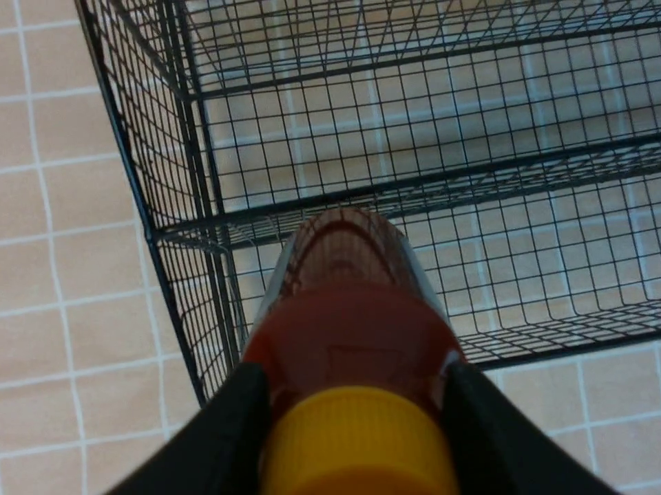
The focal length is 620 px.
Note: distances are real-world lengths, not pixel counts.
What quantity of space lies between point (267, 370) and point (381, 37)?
0.295 m

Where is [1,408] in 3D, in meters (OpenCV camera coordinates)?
(-0.181, 0.089, 0.347)

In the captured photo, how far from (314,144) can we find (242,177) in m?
0.046

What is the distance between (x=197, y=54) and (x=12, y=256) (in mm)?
154

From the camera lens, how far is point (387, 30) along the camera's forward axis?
14.49 inches

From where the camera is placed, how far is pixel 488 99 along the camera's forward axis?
369 mm

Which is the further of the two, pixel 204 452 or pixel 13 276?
pixel 13 276

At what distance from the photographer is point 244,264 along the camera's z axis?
357 mm

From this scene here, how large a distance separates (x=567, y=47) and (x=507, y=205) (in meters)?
0.103

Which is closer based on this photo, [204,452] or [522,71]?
[204,452]

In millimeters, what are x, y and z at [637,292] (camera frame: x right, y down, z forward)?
(183, 27, 367)

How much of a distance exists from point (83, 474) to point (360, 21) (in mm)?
302

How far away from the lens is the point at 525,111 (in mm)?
369

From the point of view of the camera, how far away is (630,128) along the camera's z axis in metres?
0.372

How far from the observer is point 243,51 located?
36.3 centimetres

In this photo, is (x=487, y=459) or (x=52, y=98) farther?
(x=52, y=98)

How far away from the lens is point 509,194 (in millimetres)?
364

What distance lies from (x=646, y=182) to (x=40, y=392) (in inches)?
14.55

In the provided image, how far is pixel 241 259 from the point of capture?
0.357m

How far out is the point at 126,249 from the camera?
35.5 centimetres

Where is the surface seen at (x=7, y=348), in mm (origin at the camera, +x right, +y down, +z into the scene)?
(-178, 56, 349)
